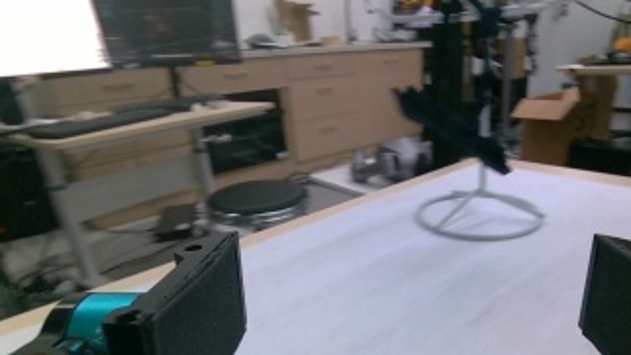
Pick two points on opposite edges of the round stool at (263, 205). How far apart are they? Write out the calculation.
Actual span ≈ 28.4 cm
Edge pixels: (208, 205), (306, 205)
Apparent span = 306 − 208 = 98 px
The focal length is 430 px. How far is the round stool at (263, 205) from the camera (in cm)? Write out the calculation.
Distance = focal length × actual span ÷ apparent span = 430 × 28.4 ÷ 98 = 124.6 cm
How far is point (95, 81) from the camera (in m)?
2.043
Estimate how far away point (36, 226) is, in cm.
213.8
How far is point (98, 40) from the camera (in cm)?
145.6
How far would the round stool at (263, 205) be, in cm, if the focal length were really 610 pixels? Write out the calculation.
Distance = focal length × actual span ÷ apparent span = 610 × 28.4 ÷ 98 = 176.8 cm
